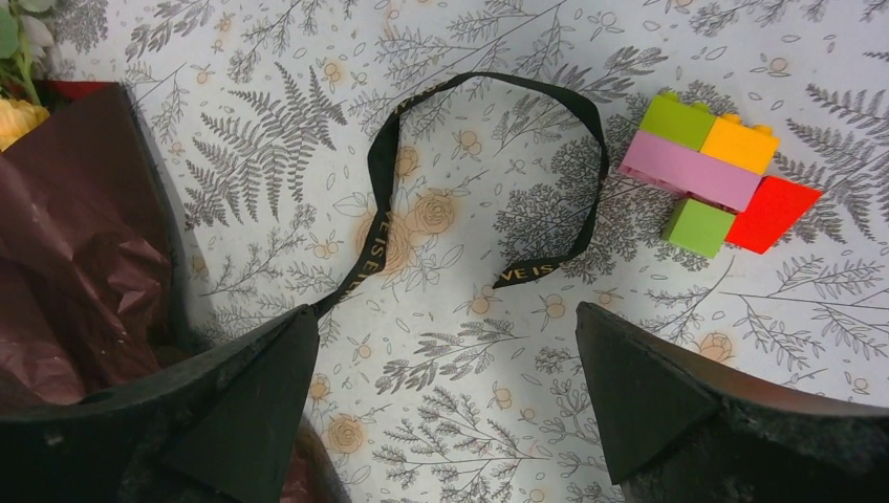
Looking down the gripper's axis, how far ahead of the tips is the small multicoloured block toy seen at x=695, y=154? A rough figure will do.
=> 0.10m.
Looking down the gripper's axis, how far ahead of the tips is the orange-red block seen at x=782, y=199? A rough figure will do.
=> 0.08m.
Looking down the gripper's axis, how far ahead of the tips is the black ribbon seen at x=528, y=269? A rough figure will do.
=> 0.09m.
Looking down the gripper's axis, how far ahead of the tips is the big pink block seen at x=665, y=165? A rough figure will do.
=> 0.10m.
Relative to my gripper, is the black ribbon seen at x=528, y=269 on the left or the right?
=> Right.
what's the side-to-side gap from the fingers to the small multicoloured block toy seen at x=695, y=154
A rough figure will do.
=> Right: 0.13m.
